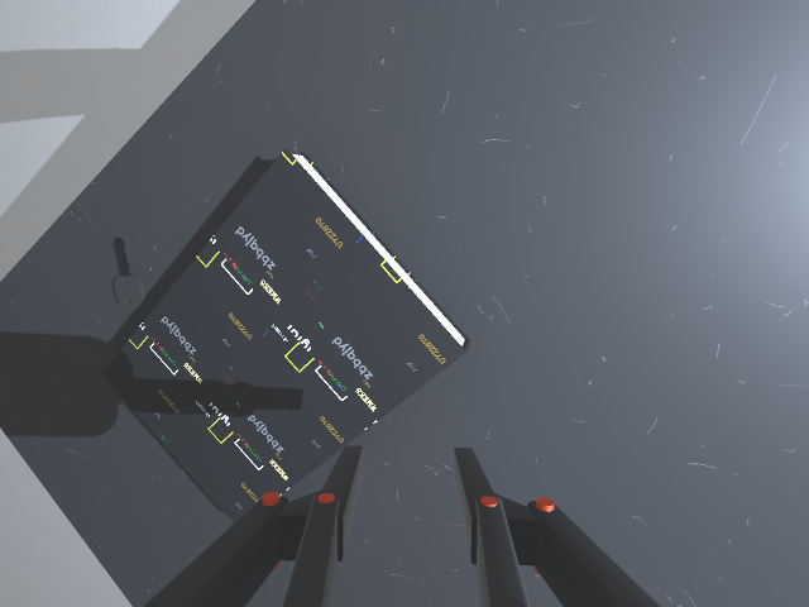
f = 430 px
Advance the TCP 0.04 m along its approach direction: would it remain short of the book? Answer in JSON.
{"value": true}

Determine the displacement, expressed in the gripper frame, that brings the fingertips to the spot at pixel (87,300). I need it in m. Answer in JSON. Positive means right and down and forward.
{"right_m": -0.233, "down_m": -0.052, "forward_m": 0.153}

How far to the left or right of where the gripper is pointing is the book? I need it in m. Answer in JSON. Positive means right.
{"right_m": -0.074}

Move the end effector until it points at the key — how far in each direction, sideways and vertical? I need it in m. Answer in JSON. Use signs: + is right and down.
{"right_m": -0.192, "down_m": -0.065}

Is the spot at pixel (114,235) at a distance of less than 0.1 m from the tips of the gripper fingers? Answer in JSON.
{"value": false}

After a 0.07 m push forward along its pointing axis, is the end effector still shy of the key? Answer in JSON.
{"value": true}

